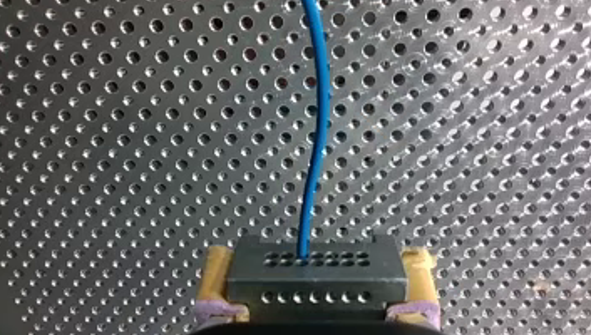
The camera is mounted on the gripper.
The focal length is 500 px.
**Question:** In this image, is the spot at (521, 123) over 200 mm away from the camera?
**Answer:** Yes

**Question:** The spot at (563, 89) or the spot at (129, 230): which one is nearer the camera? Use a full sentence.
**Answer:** The spot at (563, 89) and the spot at (129, 230) differ in depth, and the closer of them is the spot at (563, 89).

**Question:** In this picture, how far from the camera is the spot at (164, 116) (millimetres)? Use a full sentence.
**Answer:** The spot at (164, 116) is at a depth of 369 mm.

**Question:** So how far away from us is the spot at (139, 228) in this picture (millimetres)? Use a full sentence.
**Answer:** Seen from the camera, the spot at (139, 228) lies at a depth of 411 mm.

